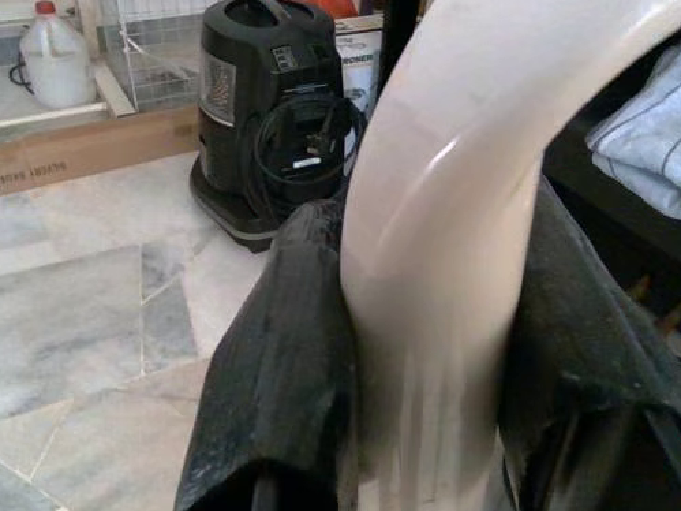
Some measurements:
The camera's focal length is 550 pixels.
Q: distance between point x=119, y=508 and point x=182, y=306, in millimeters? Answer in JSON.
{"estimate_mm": 331}
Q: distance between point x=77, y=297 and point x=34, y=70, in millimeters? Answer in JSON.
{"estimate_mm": 644}
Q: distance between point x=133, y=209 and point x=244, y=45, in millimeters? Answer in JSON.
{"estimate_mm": 442}
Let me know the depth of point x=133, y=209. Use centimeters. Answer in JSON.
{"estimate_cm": 112.3}
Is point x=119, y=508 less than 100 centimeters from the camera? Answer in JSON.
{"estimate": true}
